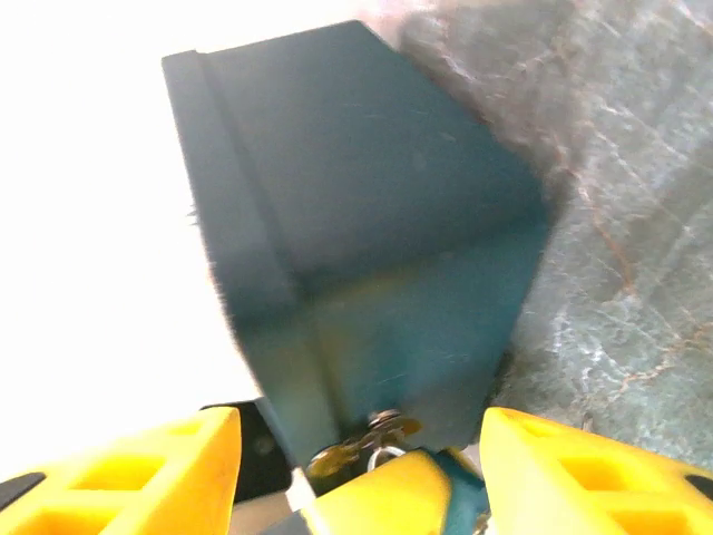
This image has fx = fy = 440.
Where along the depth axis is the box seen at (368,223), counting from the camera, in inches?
3.5
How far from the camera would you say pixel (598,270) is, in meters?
0.105
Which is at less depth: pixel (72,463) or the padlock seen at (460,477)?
pixel (72,463)
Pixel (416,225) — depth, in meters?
0.088
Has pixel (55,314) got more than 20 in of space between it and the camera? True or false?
true
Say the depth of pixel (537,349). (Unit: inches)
5.4
